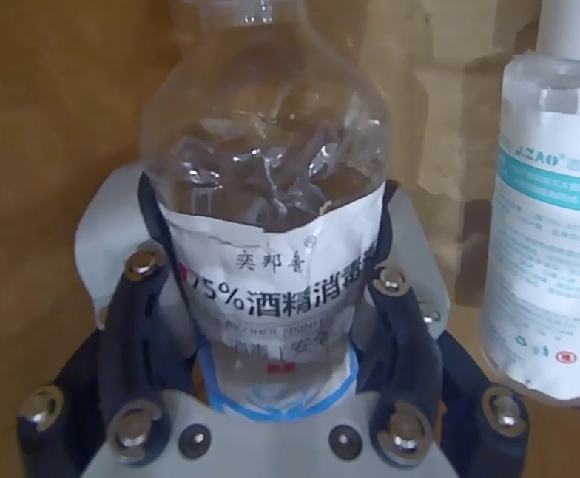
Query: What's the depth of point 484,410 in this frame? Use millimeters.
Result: 75 mm.
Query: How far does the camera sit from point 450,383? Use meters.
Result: 0.084 m.
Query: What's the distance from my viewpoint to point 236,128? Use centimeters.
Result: 7.8 cm.
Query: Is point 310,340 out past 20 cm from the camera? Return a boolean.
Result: False
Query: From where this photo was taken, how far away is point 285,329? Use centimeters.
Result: 10.4 cm.
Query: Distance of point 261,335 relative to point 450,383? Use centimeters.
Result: 4.9 cm.
